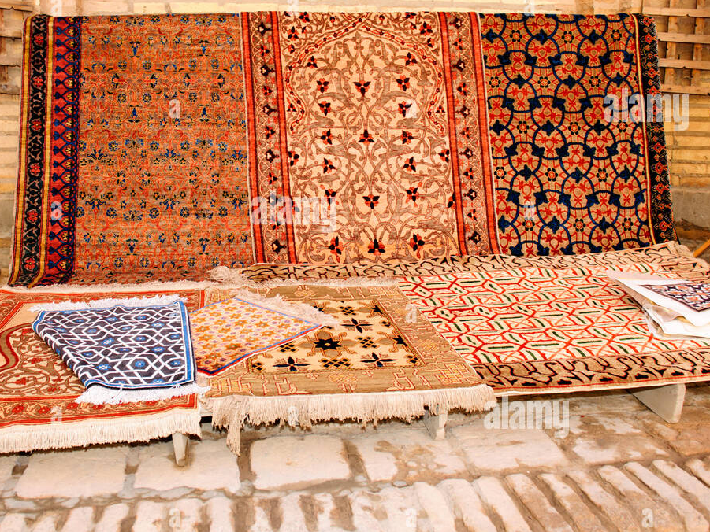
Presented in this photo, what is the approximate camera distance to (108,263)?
3502mm

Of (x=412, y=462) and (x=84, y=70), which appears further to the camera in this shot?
(x=84, y=70)

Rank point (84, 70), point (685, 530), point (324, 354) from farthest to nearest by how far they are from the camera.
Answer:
point (84, 70)
point (324, 354)
point (685, 530)

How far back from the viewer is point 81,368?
7.69ft

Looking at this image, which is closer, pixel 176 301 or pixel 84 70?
pixel 176 301

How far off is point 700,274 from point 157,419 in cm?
291

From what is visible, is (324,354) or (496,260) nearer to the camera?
(324,354)

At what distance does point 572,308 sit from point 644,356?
48 cm

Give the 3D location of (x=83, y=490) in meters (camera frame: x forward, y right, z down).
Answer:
(2.24, -0.92, 0.76)

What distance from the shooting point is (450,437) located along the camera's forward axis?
2741 mm

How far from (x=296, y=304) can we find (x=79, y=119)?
1652 millimetres

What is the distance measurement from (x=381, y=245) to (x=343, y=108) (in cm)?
81

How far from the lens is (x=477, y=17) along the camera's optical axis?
4.13 metres

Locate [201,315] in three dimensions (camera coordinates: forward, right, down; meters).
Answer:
(2.96, -0.68, 0.22)

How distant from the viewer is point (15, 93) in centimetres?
450

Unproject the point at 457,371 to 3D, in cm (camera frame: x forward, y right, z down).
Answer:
(260, 38, 40)

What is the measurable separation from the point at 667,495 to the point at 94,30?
3.51 meters

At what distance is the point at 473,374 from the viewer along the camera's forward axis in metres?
2.58

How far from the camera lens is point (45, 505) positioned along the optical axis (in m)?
2.15

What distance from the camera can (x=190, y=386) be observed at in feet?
7.73

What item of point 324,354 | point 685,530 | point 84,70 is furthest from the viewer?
point 84,70

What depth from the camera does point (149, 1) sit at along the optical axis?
16.6 feet

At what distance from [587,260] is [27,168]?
10.2ft
